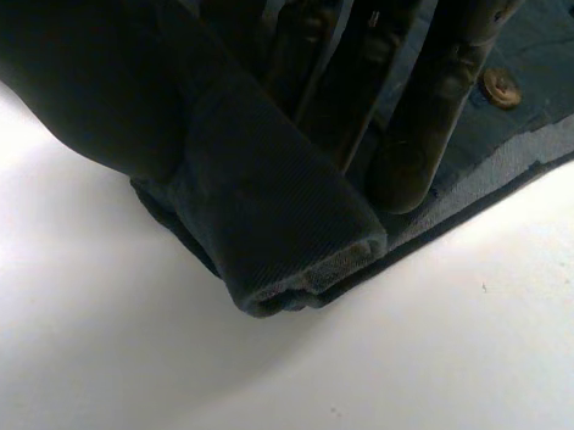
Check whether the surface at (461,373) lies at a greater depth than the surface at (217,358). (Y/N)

Y

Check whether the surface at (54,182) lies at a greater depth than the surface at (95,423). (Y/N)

Y

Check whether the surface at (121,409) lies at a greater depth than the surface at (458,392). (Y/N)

N

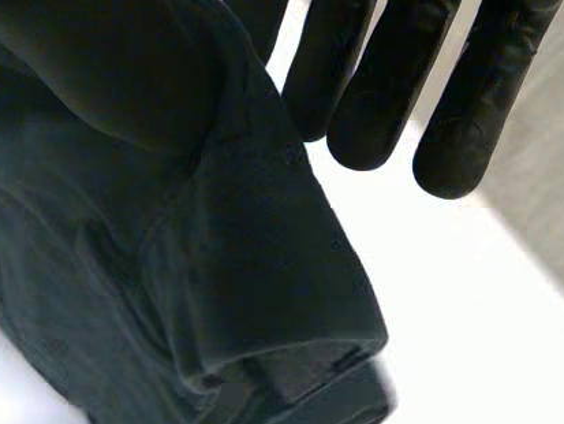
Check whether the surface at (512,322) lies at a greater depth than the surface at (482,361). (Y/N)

Y

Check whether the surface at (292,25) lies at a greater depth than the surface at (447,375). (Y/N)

Y

